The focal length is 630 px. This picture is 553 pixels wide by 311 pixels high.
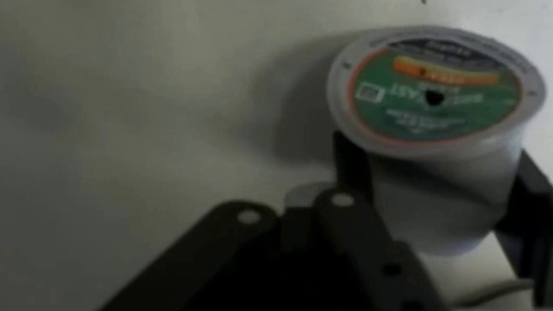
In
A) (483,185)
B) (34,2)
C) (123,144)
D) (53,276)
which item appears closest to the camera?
(483,185)

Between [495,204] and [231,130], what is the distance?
75 mm

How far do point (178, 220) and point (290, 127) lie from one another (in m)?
0.045

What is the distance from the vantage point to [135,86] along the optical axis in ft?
0.563

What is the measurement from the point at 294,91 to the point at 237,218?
2.46 inches

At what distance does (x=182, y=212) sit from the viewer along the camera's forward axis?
0.191 meters

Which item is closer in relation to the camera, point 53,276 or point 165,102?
point 165,102

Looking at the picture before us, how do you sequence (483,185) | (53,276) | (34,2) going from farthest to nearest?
(53,276)
(34,2)
(483,185)

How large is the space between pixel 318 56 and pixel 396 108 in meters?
0.033

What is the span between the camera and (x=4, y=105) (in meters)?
0.174

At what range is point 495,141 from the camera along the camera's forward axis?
13.3cm

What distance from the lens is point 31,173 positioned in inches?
7.24

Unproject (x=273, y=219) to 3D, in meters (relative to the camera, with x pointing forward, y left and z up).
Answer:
(0.121, 0.001, -0.012)

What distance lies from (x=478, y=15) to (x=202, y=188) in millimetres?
92

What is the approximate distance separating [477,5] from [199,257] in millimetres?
102

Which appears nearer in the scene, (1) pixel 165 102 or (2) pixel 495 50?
(2) pixel 495 50

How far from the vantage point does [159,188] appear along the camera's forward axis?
0.187 metres

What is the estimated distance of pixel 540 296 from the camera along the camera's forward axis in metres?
0.127

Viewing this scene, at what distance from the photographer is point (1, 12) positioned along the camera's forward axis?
16.1 cm

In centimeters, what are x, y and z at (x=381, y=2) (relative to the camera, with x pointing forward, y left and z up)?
(16.1, -2.8, 4.0)

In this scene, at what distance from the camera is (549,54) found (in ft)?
0.555

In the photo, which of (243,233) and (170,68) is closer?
(243,233)

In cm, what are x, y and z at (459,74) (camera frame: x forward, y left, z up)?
(14.8, -4.4, 1.9)
